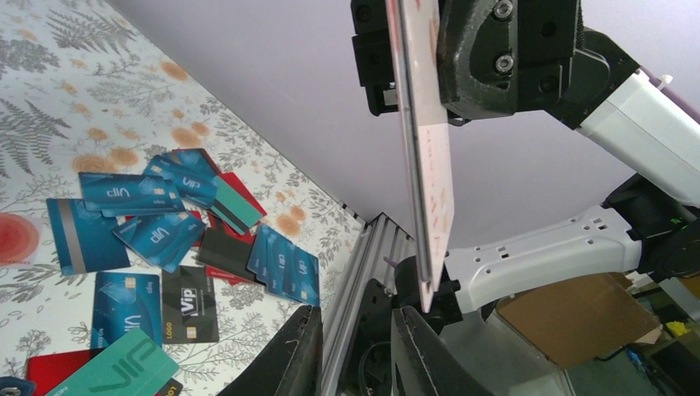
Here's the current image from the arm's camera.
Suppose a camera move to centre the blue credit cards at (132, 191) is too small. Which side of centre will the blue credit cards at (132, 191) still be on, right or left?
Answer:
Left
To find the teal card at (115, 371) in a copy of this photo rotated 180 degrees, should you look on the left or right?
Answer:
Right
